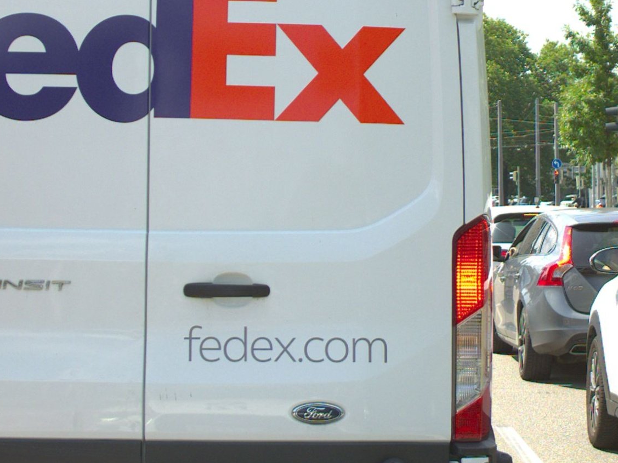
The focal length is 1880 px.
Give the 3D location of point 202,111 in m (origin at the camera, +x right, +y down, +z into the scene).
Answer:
(-0.30, -0.33, 5.21)

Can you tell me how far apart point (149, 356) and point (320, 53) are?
3.13 ft

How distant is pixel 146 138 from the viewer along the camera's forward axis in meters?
5.21

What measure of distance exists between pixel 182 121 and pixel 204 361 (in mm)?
659

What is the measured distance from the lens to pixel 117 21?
5.24 meters

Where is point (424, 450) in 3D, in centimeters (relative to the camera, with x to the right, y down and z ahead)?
(32, 60, 519)

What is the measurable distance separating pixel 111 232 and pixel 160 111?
359mm

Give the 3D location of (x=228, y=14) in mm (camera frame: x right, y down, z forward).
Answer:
(-225, -603, 5252)

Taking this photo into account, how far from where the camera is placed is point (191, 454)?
510 cm

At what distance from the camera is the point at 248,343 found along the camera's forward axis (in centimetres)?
513

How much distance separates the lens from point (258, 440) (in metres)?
5.09

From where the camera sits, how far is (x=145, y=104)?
17.2 ft

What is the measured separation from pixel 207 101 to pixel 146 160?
24 cm

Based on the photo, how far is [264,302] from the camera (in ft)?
17.1

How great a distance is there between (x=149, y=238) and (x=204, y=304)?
0.79 ft

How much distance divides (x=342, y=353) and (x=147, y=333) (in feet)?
1.78

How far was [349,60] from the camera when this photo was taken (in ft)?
17.1

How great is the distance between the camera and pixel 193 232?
5.14m
